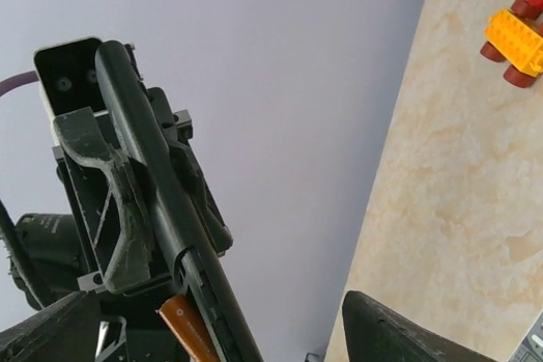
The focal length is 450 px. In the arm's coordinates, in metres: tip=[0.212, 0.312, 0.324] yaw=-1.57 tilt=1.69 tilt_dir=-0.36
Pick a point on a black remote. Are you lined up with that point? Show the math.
Black remote: at (169, 209)
Where the gripper would land, going straight down: (218, 300)
Offset right in the image ≈ 0.024 m (measured in the arm's xy plane; from this camera angle, the point appears left of the landing spot)
Offset up in the image ≈ 0.005 m
Image right, in the arm's axes = (cos(yaw), sin(yaw)) = (cos(-1.57), sin(-1.57)) = (0.001, -1.000)
Image up, in the arm's axes = (-sin(yaw), cos(yaw)) = (1.000, 0.001)
Move = offset right · image right + offset up · image up = 0.024 · (0.001, -1.000) + 0.005 · (1.000, 0.001) = (0.005, -0.024) m
New position = tip + move = (0.212, 0.312) + (0.005, -0.024) = (0.217, 0.288) m
Distance to move = √(0.005² + (-0.024)²) = 0.025 m
Lined up (within 0.02 m)? 0.025 ≥ 0.02, so no
